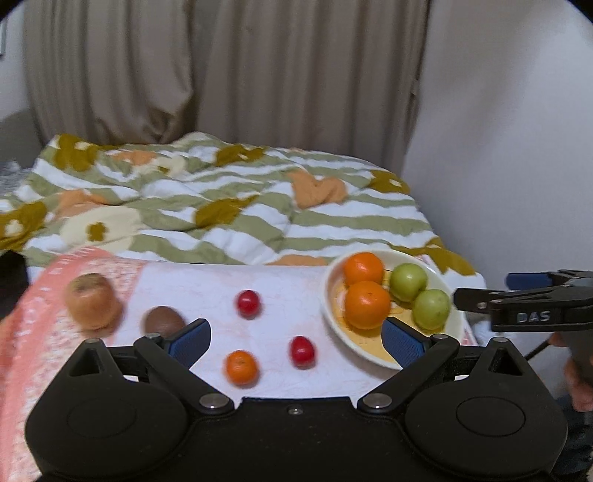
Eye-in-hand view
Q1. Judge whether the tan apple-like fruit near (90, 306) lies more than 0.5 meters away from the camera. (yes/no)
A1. no

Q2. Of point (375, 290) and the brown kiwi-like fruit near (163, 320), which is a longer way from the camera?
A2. point (375, 290)

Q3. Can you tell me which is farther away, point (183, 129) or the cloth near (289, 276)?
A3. point (183, 129)

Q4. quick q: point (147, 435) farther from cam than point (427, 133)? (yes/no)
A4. no

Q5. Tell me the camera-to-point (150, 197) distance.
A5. 0.828 meters

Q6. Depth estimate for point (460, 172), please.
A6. 0.886 meters

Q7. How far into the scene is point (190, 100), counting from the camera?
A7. 1.110 meters

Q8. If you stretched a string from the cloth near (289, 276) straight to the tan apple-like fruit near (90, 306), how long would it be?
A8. 0.266 meters

